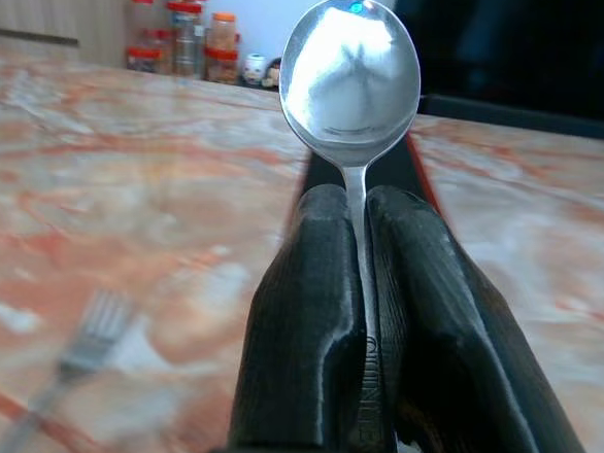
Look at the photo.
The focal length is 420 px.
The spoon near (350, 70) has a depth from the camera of twelve centimetres.
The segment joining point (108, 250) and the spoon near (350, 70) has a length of twenty-four centimetres.
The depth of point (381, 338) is seven centimetres.
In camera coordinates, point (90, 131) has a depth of forty-nine centimetres.
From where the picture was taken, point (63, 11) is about one hundred two centimetres away.
